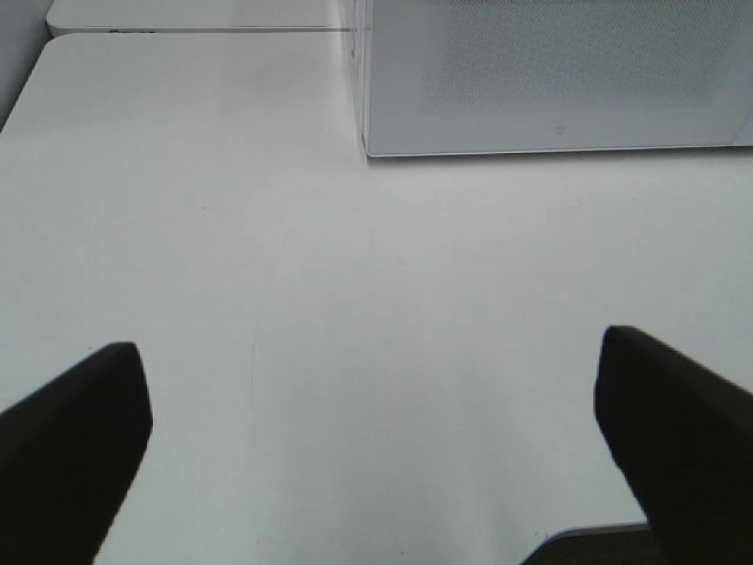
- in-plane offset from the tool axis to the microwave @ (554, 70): right 15.2 centimeters; up 4.6 centimeters
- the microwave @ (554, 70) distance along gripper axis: 39.3 centimeters
